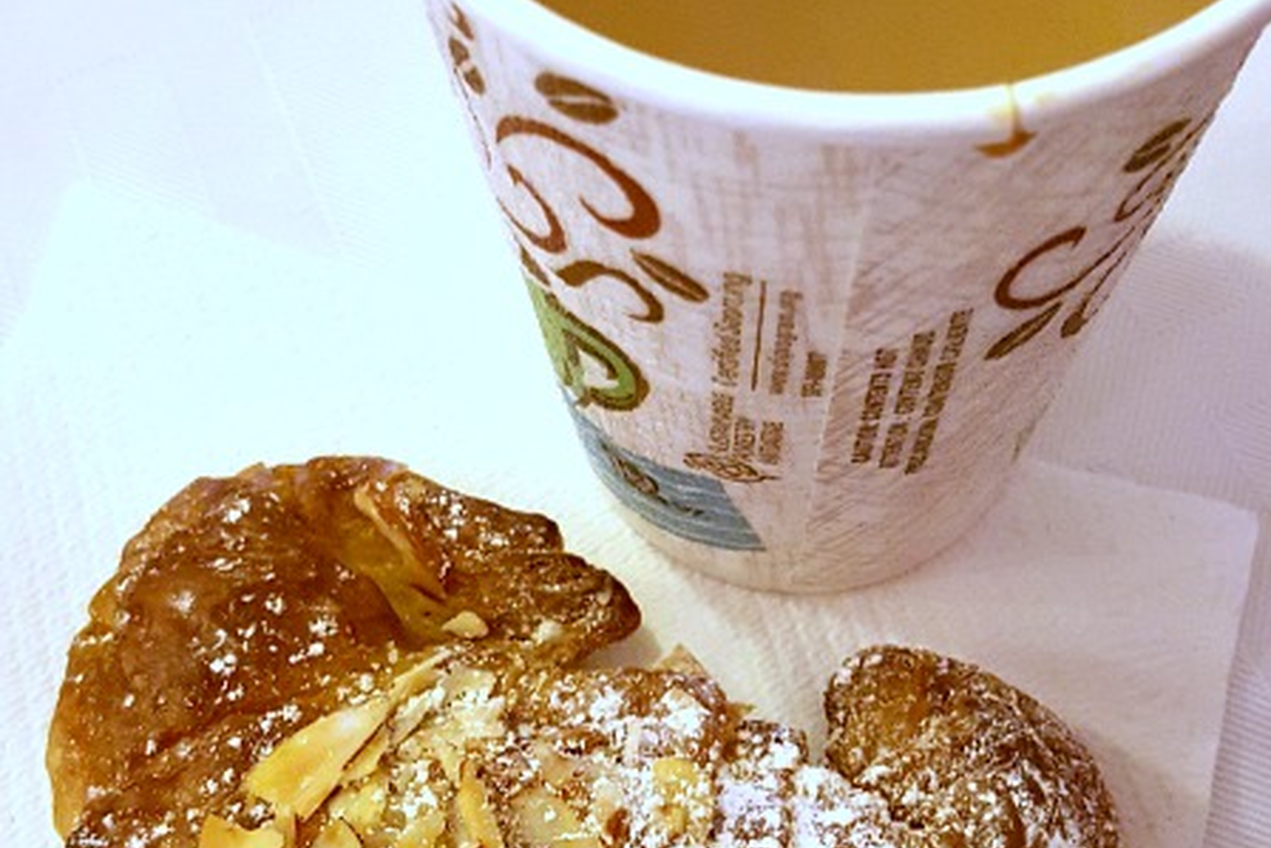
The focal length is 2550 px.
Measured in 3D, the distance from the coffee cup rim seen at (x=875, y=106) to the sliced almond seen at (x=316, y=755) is 0.102 m.
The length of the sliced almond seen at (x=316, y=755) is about 0.017 m.
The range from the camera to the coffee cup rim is 0.214 m.
